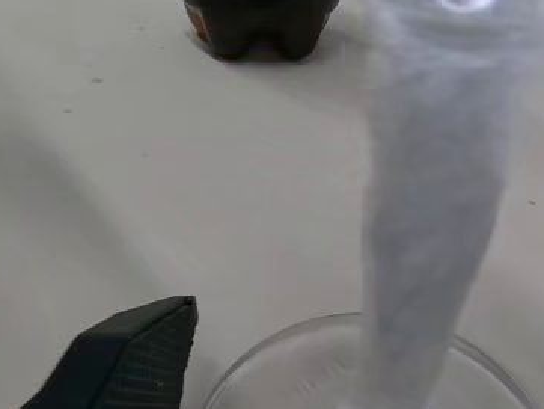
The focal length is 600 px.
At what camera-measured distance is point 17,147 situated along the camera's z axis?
0.202 meters

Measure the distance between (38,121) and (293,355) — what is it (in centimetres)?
13.5

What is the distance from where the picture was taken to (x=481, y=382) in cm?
11.9

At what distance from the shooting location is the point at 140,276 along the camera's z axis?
0.509 ft

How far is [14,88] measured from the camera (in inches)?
9.13

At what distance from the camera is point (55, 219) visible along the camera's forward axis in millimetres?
175

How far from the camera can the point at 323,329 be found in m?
0.129

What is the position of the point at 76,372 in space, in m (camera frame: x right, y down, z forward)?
(-0.022, 0.019, 0.069)

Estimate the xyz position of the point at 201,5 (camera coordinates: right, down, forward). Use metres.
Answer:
(-0.025, -0.073, 0.231)

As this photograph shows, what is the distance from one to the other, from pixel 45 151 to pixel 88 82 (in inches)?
1.94

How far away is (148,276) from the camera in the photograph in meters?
0.155

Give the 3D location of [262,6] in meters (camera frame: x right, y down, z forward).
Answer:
(-0.002, -0.073, 0.230)

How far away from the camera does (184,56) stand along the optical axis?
0.264m

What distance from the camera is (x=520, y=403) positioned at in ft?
0.385

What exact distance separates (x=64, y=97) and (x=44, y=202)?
64 mm
